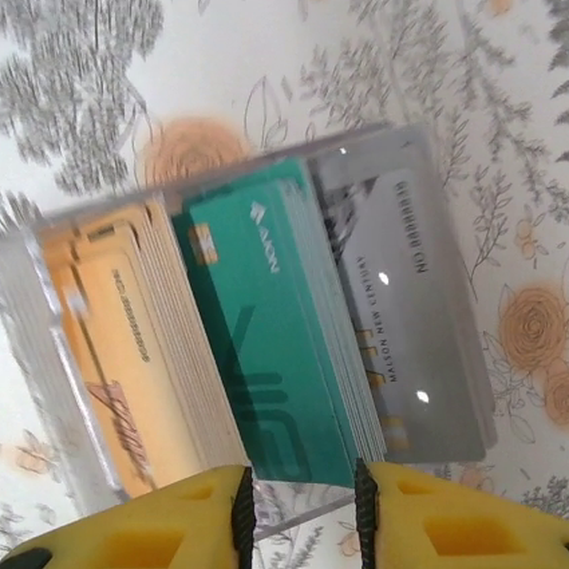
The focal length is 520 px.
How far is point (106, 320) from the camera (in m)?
0.139
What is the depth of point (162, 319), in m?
0.134
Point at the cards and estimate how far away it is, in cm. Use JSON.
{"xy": [269, 331], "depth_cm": 14.3}
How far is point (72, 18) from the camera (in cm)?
17.1
